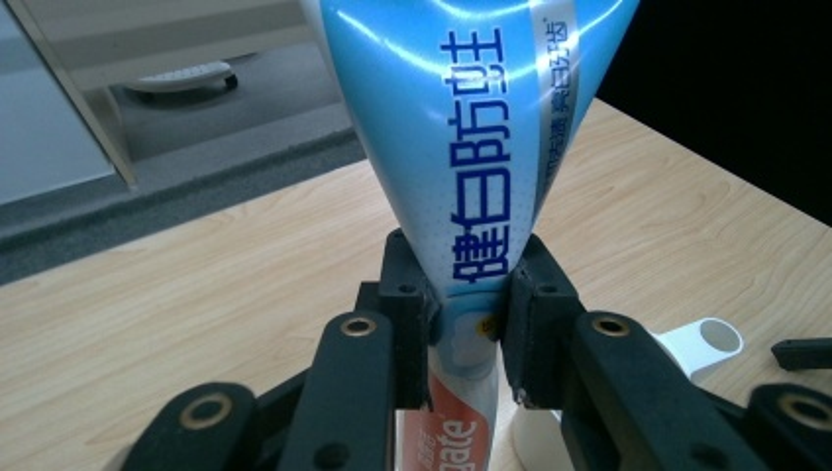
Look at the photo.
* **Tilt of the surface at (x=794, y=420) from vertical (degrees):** 72
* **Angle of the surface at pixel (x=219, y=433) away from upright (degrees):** 61
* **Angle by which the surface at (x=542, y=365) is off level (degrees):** 61
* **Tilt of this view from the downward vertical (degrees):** 44
